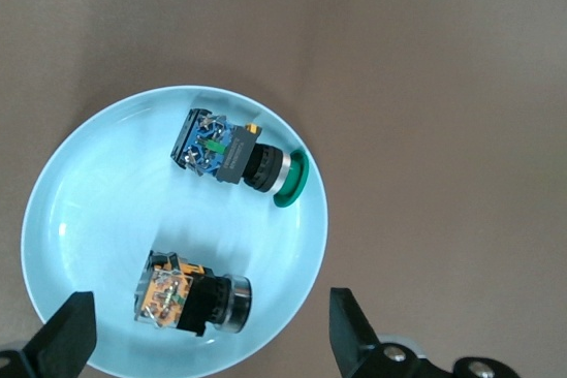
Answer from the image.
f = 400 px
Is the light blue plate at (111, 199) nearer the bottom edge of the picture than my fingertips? no
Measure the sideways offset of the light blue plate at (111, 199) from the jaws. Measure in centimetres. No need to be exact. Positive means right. -7
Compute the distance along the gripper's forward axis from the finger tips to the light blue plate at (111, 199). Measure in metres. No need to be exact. 0.08
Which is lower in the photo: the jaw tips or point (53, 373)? point (53, 373)
